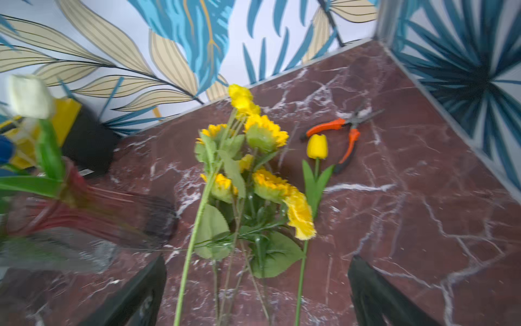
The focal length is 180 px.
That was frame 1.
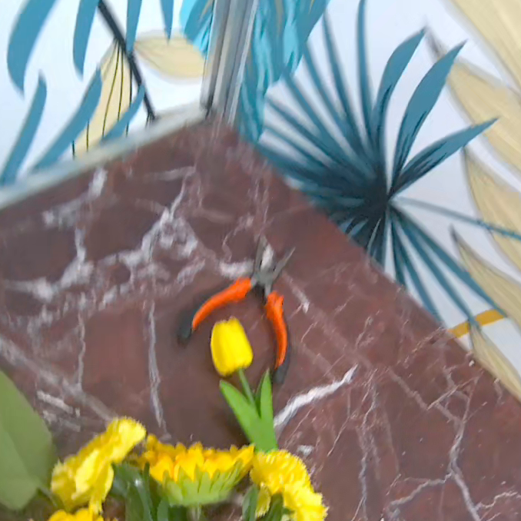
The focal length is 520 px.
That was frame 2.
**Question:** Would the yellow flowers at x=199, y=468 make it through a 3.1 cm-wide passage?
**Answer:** no

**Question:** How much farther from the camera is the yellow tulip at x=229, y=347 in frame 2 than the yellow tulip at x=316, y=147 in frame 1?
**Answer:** 12 cm

